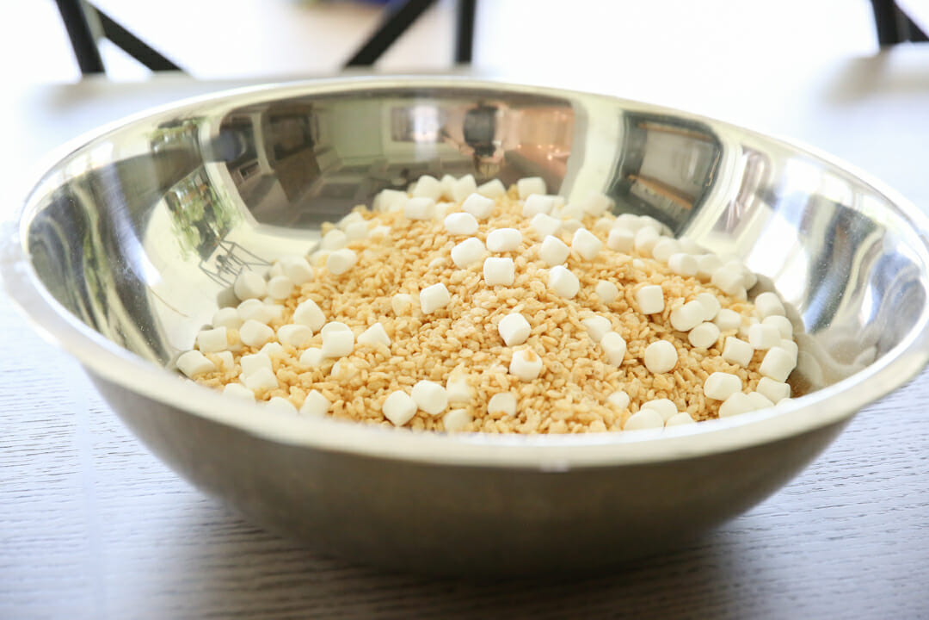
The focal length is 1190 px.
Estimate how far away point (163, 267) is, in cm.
46.1
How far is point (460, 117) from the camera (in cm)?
54.3
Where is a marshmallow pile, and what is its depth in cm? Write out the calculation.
Position in the image: (506, 263)
Endpoints: (199, 332), (784, 310)
Apparent span = sqrt((784 - 199)**2 + (332 - 310)**2) = 585 px
True span ~ 22.0 cm
Depth = focal length * true span / apparent span = 1190 * 22.0 / 585 = 44.8 cm
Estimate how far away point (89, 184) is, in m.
0.44
